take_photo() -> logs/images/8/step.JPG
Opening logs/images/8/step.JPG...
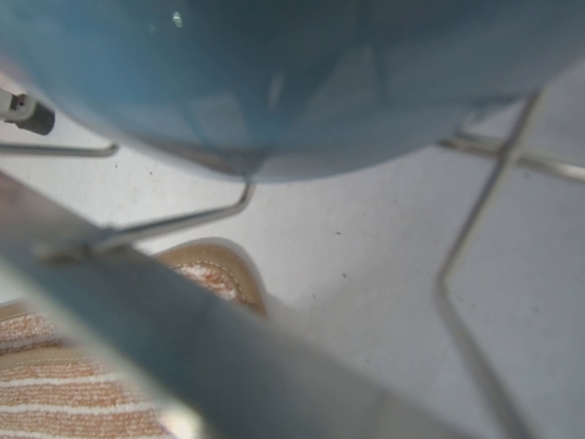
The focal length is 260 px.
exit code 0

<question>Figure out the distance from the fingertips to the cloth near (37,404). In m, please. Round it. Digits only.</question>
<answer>0.12</answer>
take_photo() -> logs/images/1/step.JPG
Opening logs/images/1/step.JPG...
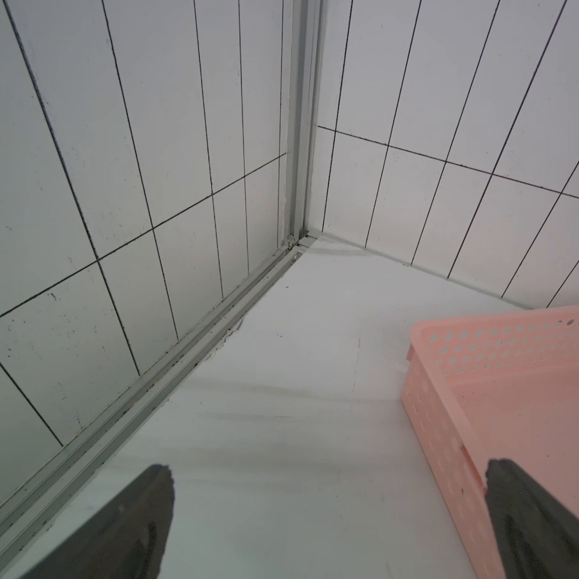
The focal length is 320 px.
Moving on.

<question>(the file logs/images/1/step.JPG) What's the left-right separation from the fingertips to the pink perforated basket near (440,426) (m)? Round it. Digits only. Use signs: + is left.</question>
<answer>-0.10</answer>
